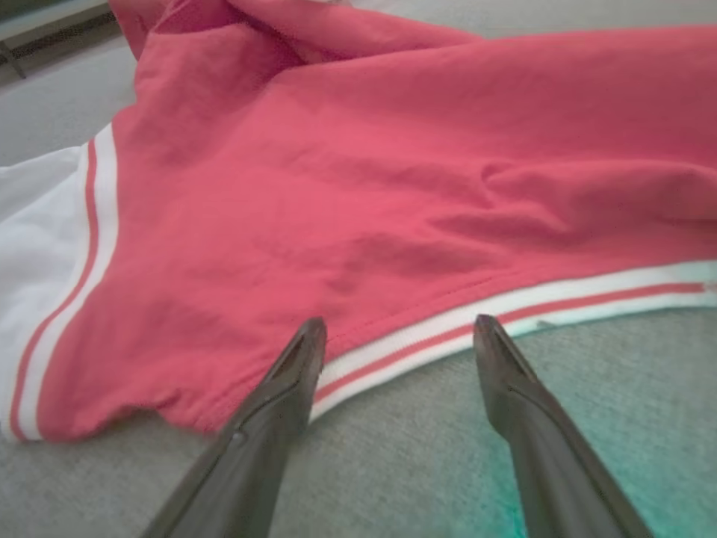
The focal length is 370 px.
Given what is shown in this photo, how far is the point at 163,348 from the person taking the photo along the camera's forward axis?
0.122m

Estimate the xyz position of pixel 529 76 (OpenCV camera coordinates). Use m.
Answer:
(0.069, -0.077, 0.146)

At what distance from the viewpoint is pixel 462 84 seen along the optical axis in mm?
161

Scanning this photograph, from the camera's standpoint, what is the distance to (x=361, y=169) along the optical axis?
0.164m

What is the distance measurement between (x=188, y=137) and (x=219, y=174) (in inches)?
1.24

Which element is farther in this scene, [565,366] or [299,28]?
[299,28]

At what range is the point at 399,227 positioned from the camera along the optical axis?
0.136 m

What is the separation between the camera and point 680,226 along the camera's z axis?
117 millimetres

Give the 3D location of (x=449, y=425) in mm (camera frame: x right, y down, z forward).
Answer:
(25, 43, 96)

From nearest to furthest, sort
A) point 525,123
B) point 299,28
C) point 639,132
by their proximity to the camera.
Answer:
point 639,132, point 525,123, point 299,28

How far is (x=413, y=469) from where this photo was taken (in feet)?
0.298

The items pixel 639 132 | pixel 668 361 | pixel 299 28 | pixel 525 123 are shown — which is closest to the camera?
pixel 668 361

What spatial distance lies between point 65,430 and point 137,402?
25 mm

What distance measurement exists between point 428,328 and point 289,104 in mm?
158

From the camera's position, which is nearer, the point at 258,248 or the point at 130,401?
the point at 130,401

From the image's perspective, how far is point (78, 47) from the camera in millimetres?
1870

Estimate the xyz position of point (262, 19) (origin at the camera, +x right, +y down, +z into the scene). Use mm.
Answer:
(-55, -144, 227)

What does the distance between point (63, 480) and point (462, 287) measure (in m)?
0.134

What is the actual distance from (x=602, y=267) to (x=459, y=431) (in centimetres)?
7.4

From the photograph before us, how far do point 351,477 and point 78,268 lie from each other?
13.4 centimetres

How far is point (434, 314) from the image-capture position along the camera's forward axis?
115 mm

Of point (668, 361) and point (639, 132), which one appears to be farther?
point (639, 132)

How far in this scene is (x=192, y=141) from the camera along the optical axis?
7.71 inches
